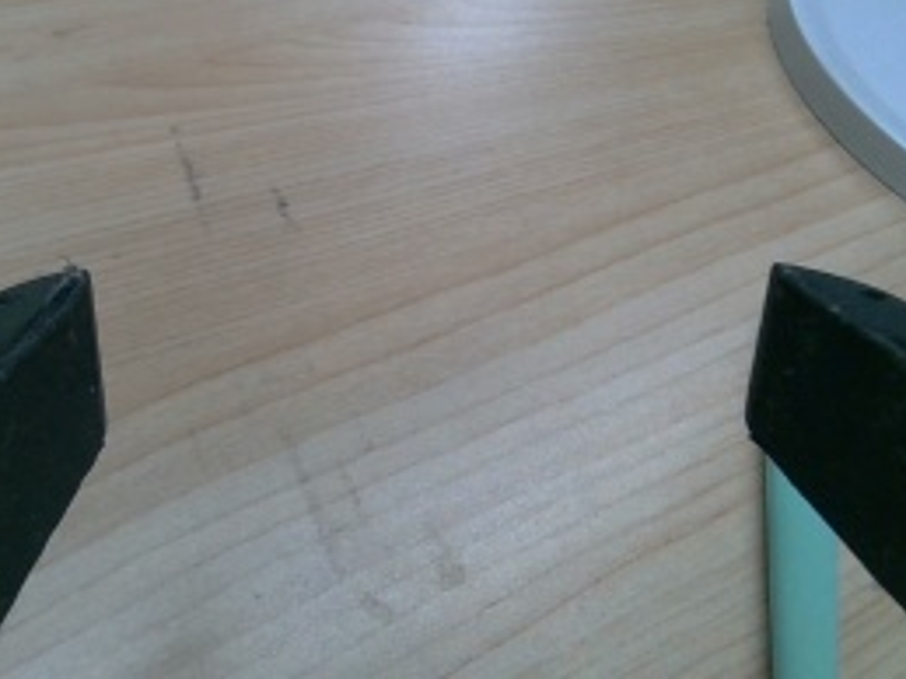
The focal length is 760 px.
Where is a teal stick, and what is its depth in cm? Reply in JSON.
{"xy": [802, 537], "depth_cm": 15.5}
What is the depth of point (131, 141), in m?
0.214
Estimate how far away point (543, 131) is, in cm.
22.8
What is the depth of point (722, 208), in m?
0.214
